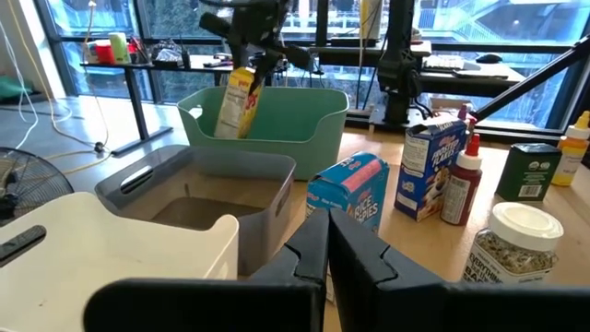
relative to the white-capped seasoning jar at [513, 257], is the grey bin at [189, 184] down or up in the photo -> up
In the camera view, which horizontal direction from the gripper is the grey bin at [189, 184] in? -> left
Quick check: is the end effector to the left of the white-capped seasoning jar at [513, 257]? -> yes
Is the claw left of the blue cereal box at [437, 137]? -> yes
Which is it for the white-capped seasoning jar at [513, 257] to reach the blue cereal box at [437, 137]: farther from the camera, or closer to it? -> farther
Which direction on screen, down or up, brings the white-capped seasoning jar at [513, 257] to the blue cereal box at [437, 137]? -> up
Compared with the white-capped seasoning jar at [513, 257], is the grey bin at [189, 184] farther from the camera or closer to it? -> farther
